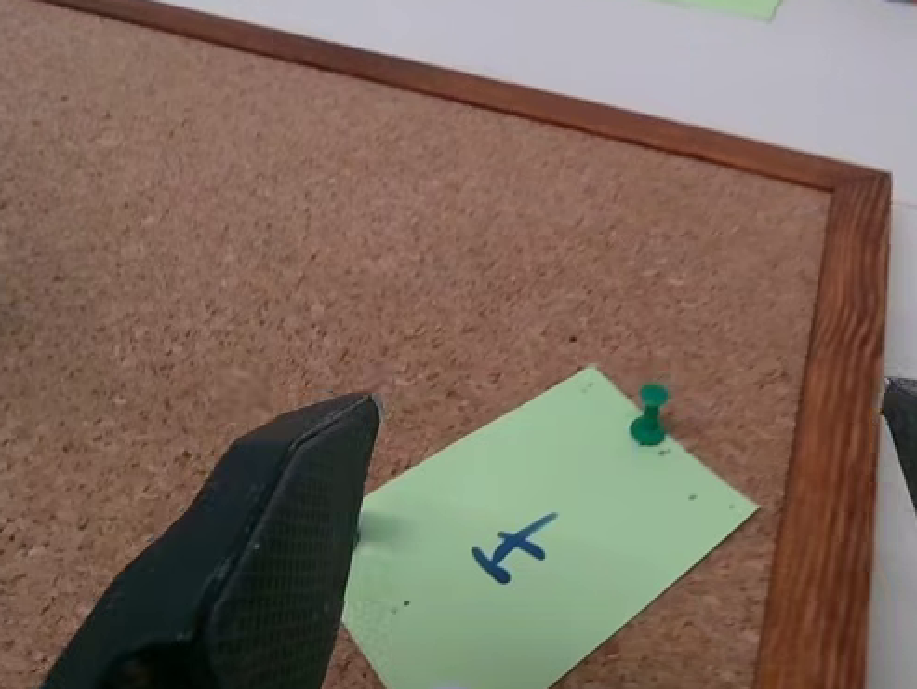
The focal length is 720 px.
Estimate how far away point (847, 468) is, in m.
0.150
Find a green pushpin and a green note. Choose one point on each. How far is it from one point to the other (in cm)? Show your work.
Green pushpin: pixel (648, 431), depth: about 15.5 cm
Green note: pixel (638, 511), depth: about 14.2 cm
Gap in the image plane: about 1.5 cm
Depth gap = 15.5 - 14.2 = 1.3 cm
Distance = sqrt(gap in the image plane^2 + depth gap^2) = sqrt(1.5^2 + 1.3^2) = 2.0 cm
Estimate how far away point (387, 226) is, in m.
0.199
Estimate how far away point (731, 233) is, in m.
0.210
